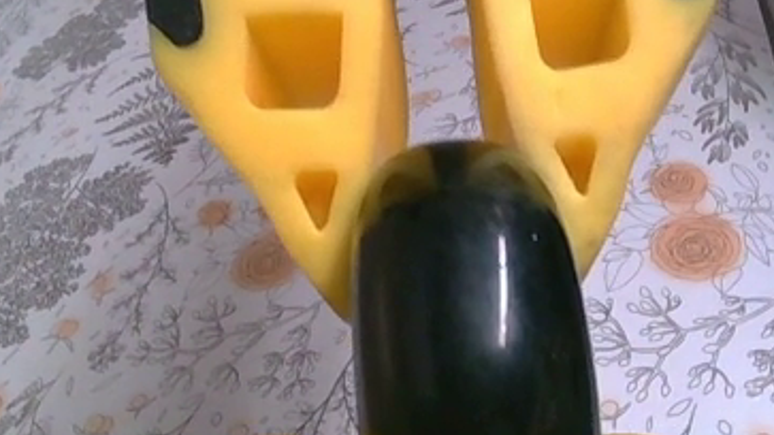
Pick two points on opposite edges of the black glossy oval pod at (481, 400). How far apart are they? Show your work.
Actual size: about 2.1 cm
Endpoints: (360, 412), (593, 390)
Size in the image = sqrt((593 - 360)^2 + (412 - 390)^2) = 234 px
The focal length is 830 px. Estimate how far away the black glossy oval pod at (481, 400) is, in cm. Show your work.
Depth = focal length * actual size / size in the image = 830 * 2.1 / 234 = 7.4 cm
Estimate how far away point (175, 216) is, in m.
0.455
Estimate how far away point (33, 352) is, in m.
0.399
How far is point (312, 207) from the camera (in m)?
0.092
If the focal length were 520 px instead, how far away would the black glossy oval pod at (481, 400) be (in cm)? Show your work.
Depth = focal length * actual size / size in the image = 520 * 2.1 / 234 = 4.7 cm
